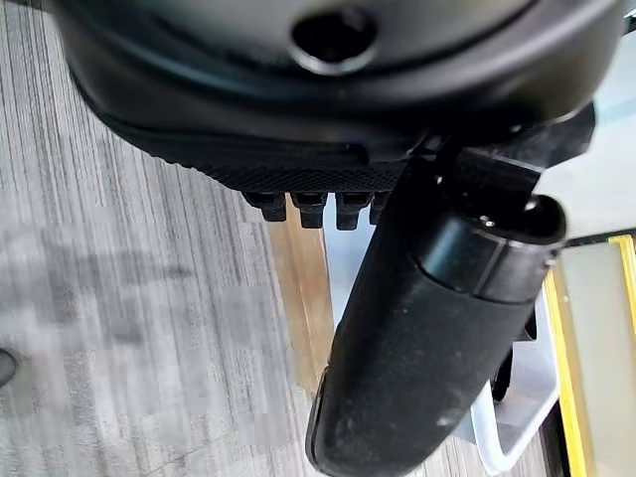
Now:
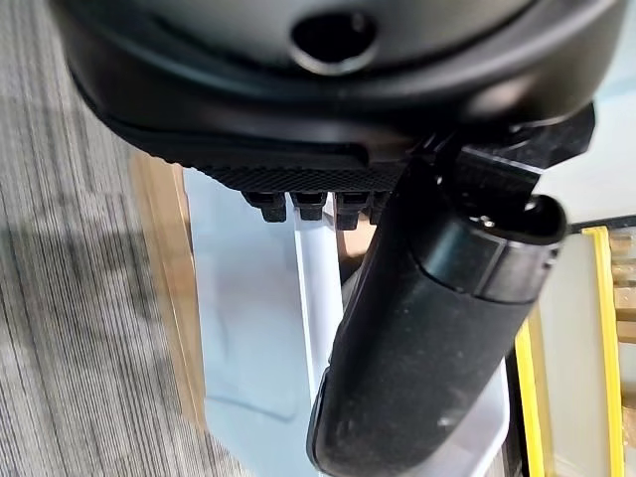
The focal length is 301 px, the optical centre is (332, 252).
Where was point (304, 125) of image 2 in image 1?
on the gripper
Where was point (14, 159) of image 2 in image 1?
[205, 203]
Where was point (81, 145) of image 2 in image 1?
hidden
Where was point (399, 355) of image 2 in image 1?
on the gripper
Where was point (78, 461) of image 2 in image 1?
[240, 412]
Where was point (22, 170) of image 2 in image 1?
[209, 210]
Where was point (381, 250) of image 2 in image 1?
on the gripper
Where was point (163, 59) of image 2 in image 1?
on the gripper
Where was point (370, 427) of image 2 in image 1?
on the gripper
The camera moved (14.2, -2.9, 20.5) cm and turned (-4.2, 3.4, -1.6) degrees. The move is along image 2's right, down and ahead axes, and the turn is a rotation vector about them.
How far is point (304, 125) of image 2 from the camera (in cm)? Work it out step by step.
In image 1: it moves with the camera, so can't triangulate
Depth ≈ 6.5 cm
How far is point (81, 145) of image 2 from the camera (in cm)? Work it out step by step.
In image 1: hidden, so can't triangulate
Depth ≈ 47.8 cm
